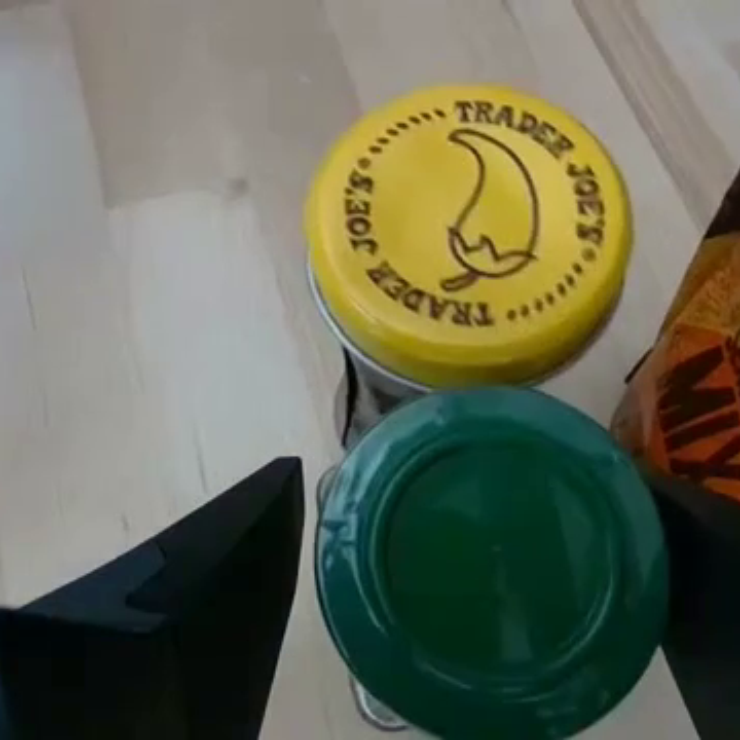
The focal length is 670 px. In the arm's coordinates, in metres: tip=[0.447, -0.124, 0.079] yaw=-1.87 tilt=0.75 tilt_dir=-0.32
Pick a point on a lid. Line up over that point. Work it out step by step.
Lid: pixel (469, 223)
Where the gripper would land: (447, 492)
Gap right in the picture ≈ 0.001 m
Gap up in the picture ≈ 0.030 m
Picture right, in the arm's axes = (cos(yaw), sin(yaw)) = (cos(-1.87), sin(-1.87)) = (-0.295, -0.956)
Picture up, in the arm's axes = (-sin(yaw), cos(yaw)) = (0.956, -0.295)
Move = gap right × picture right + gap up × picture up = 0.001 × (-0.295, -0.956) + 0.030 × (0.956, -0.295) = (0.028, -0.010) m
New position = tip + move = (0.447, -0.124) + (0.028, -0.010) = (0.475, -0.134) m
Length of the move = √(0.028² + (-0.010)²) = 0.030 m
Lined up to begin with (within 0.02 m)? 0.030 ≥ 0.02, so no
